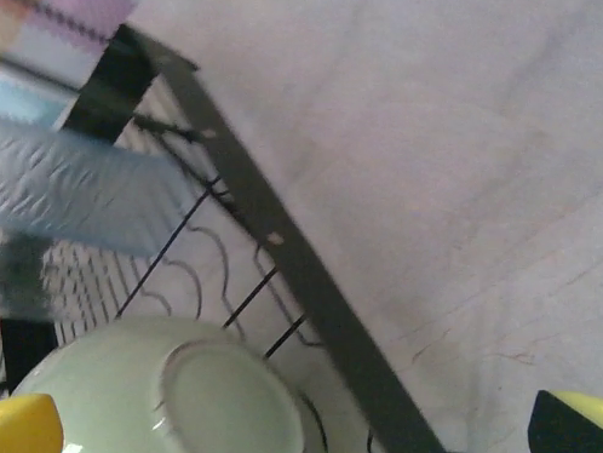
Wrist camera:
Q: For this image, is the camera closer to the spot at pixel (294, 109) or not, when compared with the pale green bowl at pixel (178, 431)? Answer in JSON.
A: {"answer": false}
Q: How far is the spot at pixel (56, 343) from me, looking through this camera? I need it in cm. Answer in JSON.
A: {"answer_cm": 44}
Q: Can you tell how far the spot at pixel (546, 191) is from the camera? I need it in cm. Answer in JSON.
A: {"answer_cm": 22}
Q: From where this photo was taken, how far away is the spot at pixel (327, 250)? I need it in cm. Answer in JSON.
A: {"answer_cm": 29}
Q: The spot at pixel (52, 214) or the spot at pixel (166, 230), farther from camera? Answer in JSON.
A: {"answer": "spot at pixel (166, 230)"}
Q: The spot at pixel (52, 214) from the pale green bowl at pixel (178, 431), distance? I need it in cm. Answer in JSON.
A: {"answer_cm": 20}
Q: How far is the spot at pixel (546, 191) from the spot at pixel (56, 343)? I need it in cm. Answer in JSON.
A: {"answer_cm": 43}
